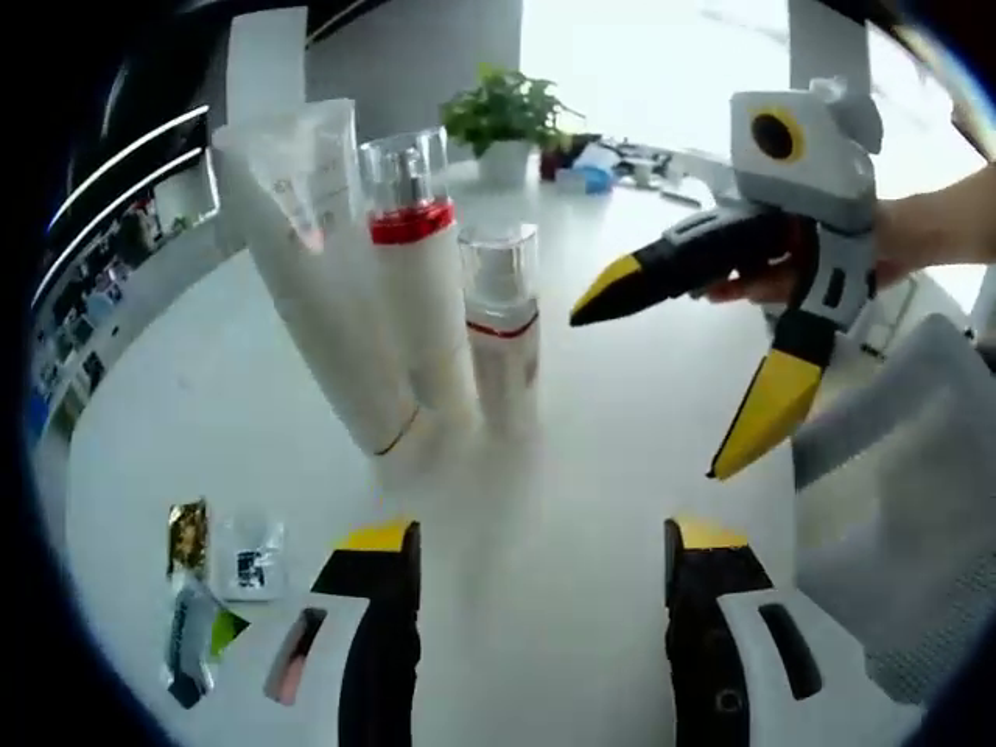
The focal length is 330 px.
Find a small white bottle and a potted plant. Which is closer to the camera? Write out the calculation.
Small white bottle: pixel (500, 257), depth ≈ 11.9 cm
Potted plant: pixel (503, 117), depth ≈ 62.8 cm
Depths: 11.9 < 62.8
Answer: small white bottle
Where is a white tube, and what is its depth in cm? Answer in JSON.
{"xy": [288, 175], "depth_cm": 6.5}
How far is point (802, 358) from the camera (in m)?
0.084
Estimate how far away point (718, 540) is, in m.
0.087
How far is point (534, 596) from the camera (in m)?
0.131
